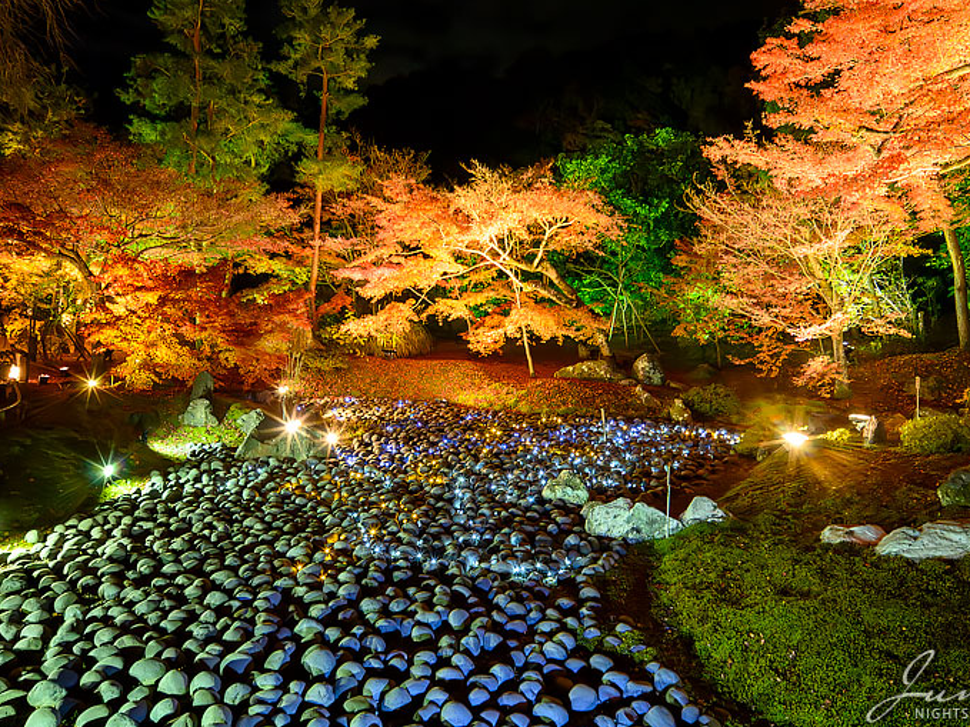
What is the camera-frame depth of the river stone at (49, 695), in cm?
314.8
